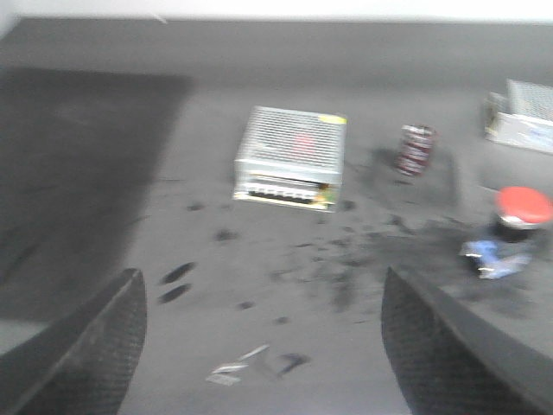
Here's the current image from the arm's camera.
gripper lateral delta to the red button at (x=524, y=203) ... 0.206 metres to the right.
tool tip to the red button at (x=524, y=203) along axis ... 0.207 metres.
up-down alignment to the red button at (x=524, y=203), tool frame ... 0.064 metres down.
